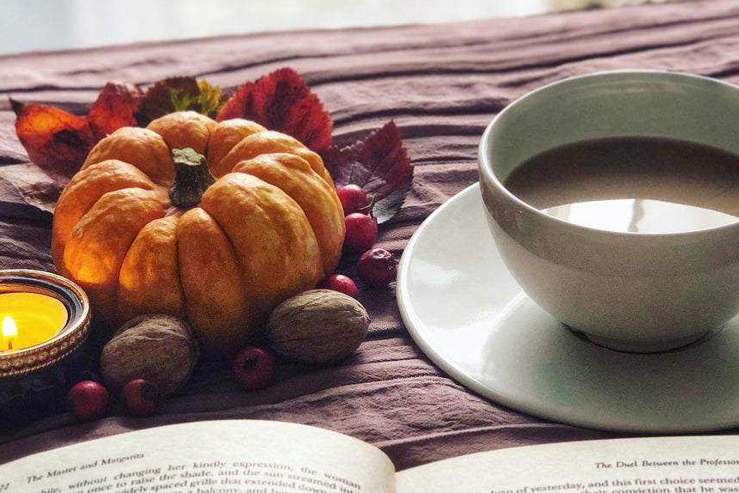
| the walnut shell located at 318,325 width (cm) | 3.6 |
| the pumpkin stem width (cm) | 1.4 |
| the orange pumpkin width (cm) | 10.0 |
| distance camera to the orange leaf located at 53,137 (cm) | 63.5 |
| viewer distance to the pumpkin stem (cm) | 54.6 |
